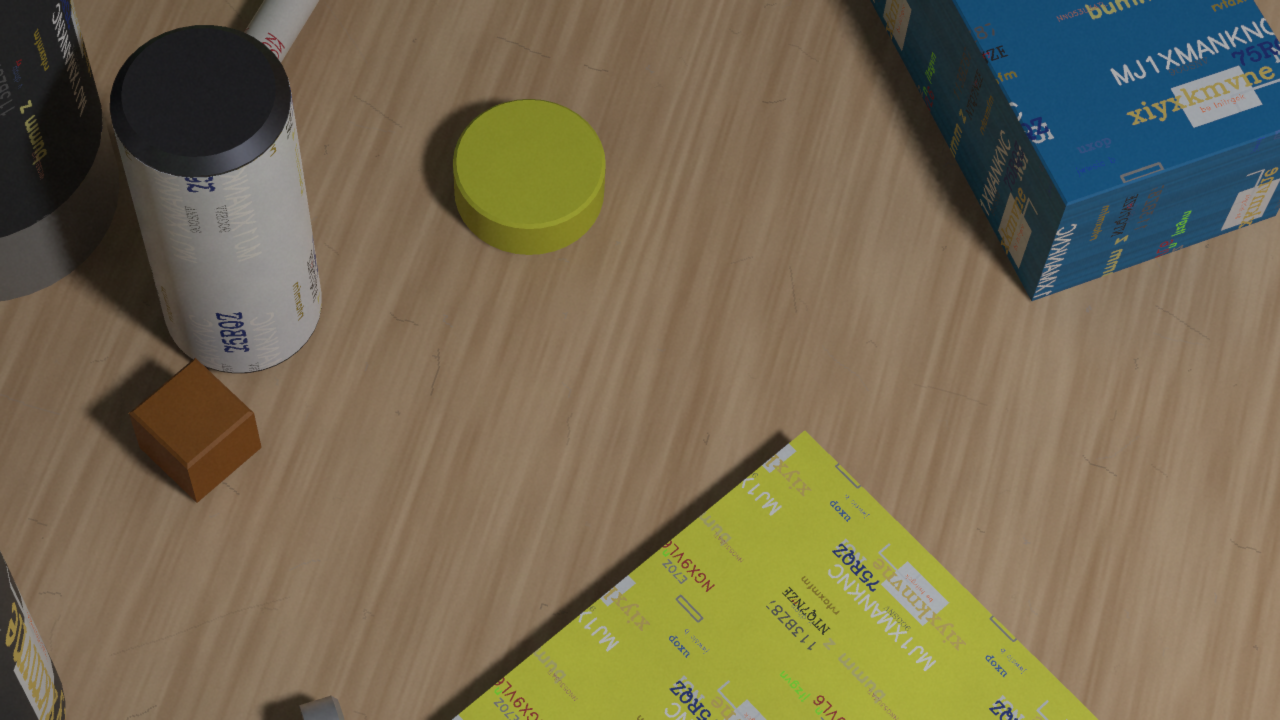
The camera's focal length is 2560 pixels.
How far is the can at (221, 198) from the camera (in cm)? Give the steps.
True size ≈ 5.1 cm
Endpoints: (137, 215), (304, 182)
Size in pixels = √((304 - 137)² + (215 - 182)²) = 170 px
Depth = focal length · true size / size in pixels = 2560 · 5.1 / 170 = 76.8 cm
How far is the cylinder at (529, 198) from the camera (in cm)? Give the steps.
True size ≈ 5.5 cm
Endpoints: (529, 99), (529, 254)
Size in pixels = 254 - 99 = 155 px
Depth = focal length · true size / size in pixels = 2560 · 5.5 / 155 = 90.8 cm
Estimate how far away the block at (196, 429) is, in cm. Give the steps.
True size ≈ 3.7 cm
Endpoints: (159, 387), (232, 471)
Size in pixels = √((232 - 159)² + (471 - 387)²) = 111 px
Depth = focal length · true size / size in pixels = 2560 · 3.7 / 111 = 85.3 cm
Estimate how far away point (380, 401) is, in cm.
85.4
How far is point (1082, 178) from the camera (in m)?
0.828
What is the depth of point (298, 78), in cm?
91.2
